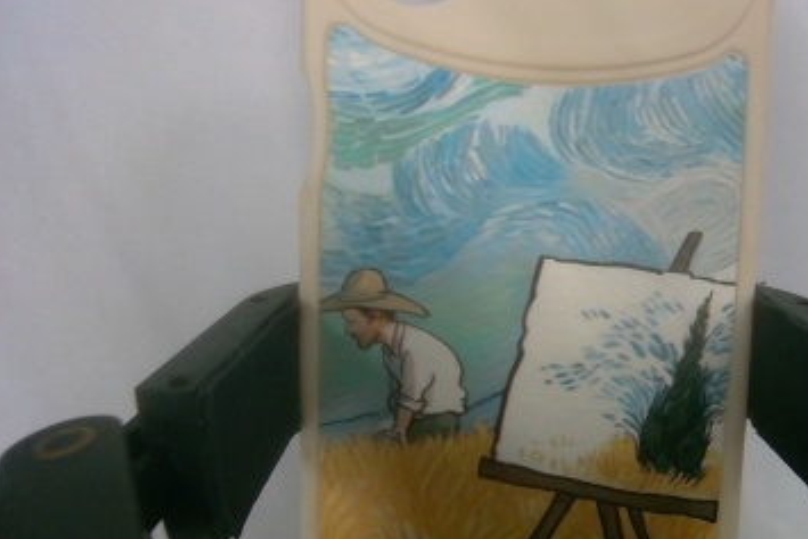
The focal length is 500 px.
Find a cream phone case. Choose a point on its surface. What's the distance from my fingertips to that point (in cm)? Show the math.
Where the fingertips would meet: at (516, 308), depth ≈ 11.2 cm
Cream phone case: at (529, 203), depth ≈ 7.5 cm
Forward = object depth - fingertip depth = 7.5 - 11.2 = -3.7 cm
Right of the fingertips ≈ -0.1 cm
Down from the fingertips ≈ -1.9 cm
Total distance = √(forward² + right² + down²) = √((-3.7)² + (-0.1)² + (-1.9)²) = 4.2 cm
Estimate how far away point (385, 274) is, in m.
0.075
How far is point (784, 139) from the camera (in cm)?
13.6
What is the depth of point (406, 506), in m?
0.077
